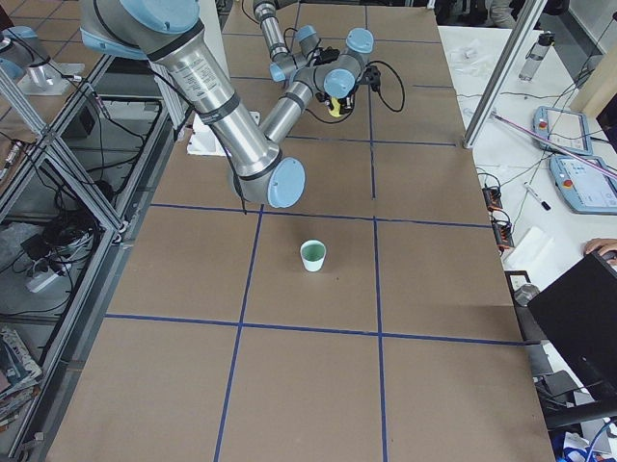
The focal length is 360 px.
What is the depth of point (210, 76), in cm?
65.4
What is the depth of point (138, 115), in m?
2.669
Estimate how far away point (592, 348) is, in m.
0.824
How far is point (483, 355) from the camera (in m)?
0.973
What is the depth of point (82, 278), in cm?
189.3
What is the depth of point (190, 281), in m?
1.100
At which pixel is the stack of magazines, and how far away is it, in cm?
(20, 375), 151.4 cm
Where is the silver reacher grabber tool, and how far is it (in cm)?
(567, 150), 151.9 cm
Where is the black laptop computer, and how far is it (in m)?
(576, 314), 0.831 m
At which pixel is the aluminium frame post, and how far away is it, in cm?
(531, 16), 101.6 cm
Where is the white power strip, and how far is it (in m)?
(34, 285), 1.863 m
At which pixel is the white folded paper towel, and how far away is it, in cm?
(536, 251), 126.4 cm
